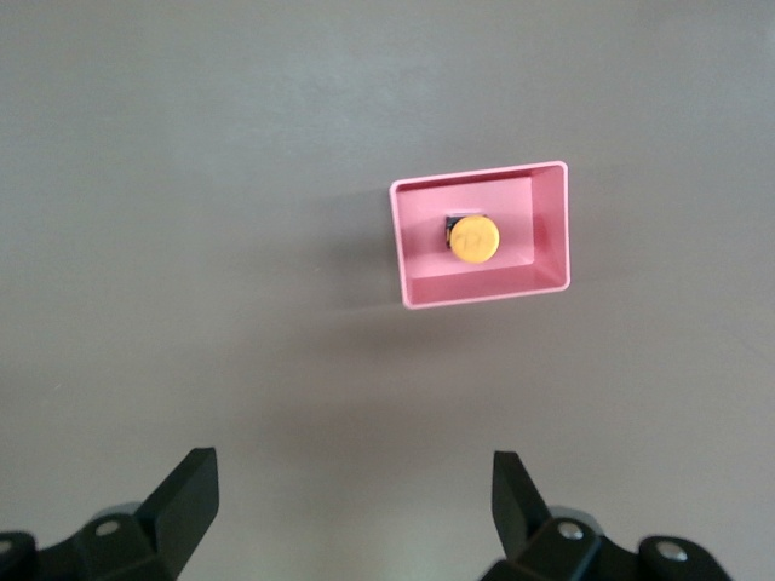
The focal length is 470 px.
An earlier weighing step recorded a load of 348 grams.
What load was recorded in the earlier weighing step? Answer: 348 grams.
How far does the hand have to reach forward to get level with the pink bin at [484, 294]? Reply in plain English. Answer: 251 mm or so.
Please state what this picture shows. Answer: The picture shows a pink rectangular container holding an object with a round yellow top, viewed from above with two black gripper fingers at the lower edge.
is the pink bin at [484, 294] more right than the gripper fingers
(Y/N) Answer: Y
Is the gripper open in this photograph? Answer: Yes, it is open.
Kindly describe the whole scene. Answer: A plain grey surface fills most of the view, with soft shadows and reflections across it. A pink rectangular container rests on the surface and holds a small item with a round yellow top and a dark part beside it. Two black gripper fingers extend into the view from the bottom left and bottom right.
